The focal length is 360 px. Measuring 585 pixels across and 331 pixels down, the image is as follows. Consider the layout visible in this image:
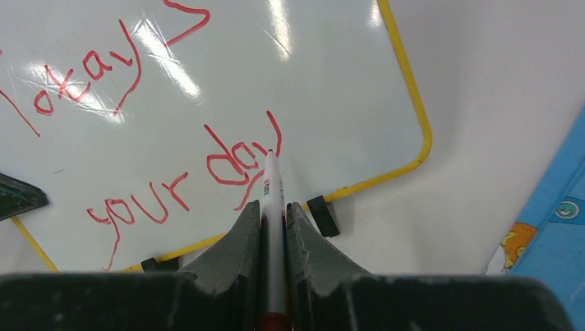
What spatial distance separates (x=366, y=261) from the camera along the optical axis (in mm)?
264

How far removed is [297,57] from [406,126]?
0.305 ft

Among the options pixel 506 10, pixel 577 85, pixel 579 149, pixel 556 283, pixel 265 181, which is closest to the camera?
pixel 265 181

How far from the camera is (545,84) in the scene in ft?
0.92

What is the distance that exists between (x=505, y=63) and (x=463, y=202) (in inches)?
5.27

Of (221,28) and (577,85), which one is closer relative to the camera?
(221,28)

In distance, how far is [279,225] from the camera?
0.13 meters

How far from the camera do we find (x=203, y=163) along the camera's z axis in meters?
0.28

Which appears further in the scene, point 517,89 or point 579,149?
point 517,89

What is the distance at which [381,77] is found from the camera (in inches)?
9.86

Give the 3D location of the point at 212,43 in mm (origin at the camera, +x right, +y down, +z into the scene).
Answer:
(-57, -86, 250)

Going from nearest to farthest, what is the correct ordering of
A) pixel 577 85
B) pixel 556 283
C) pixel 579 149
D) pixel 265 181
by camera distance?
pixel 265 181, pixel 556 283, pixel 579 149, pixel 577 85

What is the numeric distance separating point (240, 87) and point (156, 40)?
6.8 cm

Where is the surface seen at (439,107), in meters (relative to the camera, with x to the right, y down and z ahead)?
(0.125, -0.050, 0.309)

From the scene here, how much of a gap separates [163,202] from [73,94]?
0.362 feet

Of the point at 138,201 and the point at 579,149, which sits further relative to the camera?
the point at 138,201

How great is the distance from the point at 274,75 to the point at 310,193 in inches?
3.76

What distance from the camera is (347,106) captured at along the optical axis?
259mm

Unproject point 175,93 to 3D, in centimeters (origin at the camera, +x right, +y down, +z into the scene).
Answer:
(-8.8, -5.4, 26.4)

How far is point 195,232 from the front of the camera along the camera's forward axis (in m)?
0.30

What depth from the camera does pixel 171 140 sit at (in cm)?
27.8

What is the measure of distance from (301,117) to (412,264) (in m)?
0.13

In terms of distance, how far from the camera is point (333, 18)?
239 millimetres
